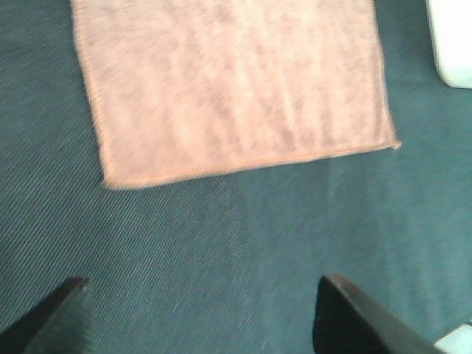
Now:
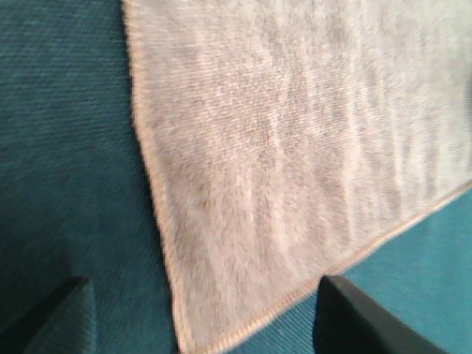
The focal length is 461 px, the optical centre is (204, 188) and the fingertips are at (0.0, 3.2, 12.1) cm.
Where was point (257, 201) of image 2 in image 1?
[162, 105]
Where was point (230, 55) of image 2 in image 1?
[140, 16]
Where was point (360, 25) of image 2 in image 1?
[246, 15]
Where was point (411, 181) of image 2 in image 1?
[306, 129]
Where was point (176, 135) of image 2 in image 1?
[102, 53]
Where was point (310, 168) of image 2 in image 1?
[205, 96]
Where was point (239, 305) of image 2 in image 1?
[148, 164]
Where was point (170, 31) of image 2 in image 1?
out of view
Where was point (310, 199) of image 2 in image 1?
[207, 116]
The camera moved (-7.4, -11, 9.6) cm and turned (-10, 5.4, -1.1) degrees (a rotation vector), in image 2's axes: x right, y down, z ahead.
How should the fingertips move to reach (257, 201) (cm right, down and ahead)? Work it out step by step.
Same point in image 1: (162, 105)
Lens distortion: small
With the camera's turn undone = (162, 105) rotated by (10, -5.4, 1.1) degrees = (117, 15)
Shift in y = 15 - 201 = -186 px
Pixels from centre = 15 - 188 = -173 px
Depth = (focal length · move down - pixels from centre · move ahead) / shift = (461 · (-11) - (-173) · 9.6) / (-186) = (-5071 - (-1660.8)) / (-186) = -3410.2 / (-186) = 18.3 cm
Right of the camera = (x - centre x) · depth / focal length = (257 - 204) · 18.3 / 461 = 2.1 cm
Down from the camera = (y - centre y) · depth / focal length = (201 - 188) · 18.3 / 461 = 0.5 cm
From the fingertips = (right, down, depth) - fingertips = (2.1, 0.5, 18.3) - (0.0, 3.2, 12.1) = (2.1, -2.7, 6.2) cm
Between the fingers? no
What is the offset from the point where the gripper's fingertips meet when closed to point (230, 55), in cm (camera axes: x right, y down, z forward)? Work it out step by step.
Same point in image 1: (140, 16)
Lens distortion: small
With the camera's turn undone = (140, 16) rotated by (10, -5.4, 1.1) degrees = (92, -89)
Shift in y = -89 - 55 = -144 px
Pixels from centre = -89 - 188 = -277 px
Depth = (focal length · move down - pixels from centre · move ahead) / shift = (461 · (-11) - (-277) · 9.6) / (-144) = (-5071 - (-2659.2)) / (-144) = -2411.8 / (-144) = 16.7 cm
Right of the camera = (x - centre x) · depth / focal length = (230 - 204) · 16.7 / 461 = 0.9 cm
Down from the camera = (y - centre y) · depth / focal length = (55 - 188) · 16.7 / 461 = -4.8 cm
From the fingertips = (right, down, depth) - fingertips = (0.9, -4.8, 16.7) - (0.0, 3.2, 12.1) = (0.9, -8.0, 4.6) cm
Between the fingers? no
